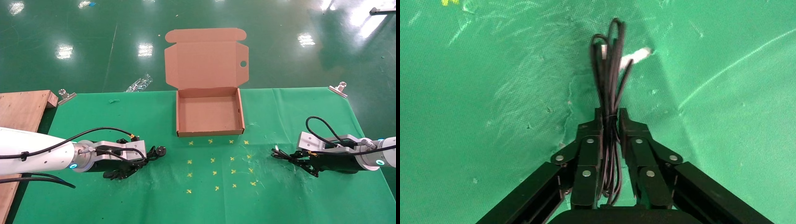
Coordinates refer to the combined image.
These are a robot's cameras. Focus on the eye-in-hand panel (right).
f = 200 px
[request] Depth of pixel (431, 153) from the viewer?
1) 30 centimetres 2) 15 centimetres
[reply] 2)
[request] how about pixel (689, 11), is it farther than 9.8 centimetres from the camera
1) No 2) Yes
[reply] 2)
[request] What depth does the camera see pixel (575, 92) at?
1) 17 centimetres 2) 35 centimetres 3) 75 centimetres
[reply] 1)
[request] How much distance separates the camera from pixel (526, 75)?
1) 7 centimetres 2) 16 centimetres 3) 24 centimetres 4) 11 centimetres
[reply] 2)
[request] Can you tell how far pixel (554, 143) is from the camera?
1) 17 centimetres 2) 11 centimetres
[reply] 1)
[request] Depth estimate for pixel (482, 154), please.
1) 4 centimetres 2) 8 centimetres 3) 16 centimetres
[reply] 3)
